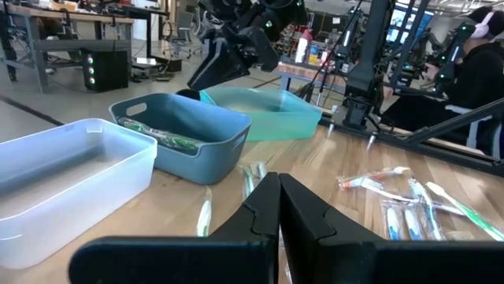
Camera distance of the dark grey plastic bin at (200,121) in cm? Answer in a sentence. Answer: Judging by eye, the dark grey plastic bin is 49.0 centimetres from the camera.
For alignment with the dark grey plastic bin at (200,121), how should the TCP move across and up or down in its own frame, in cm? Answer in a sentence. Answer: To line the gripper up with the dark grey plastic bin at (200,121) in its own frame, it should move 11.4 centimetres to the left and 7.0 centimetres down.
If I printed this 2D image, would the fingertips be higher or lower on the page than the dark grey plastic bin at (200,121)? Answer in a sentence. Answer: In the 2D image, the fingertips appear lower than the dark grey plastic bin at (200,121).
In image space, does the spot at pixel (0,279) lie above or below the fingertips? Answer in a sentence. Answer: The spot at pixel (0,279) appears below the fingertips in the frame.
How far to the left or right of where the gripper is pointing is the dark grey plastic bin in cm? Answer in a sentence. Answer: The TCP must translate sideways to align with the dark grey plastic bin, by 11.4 centimetres to the left.
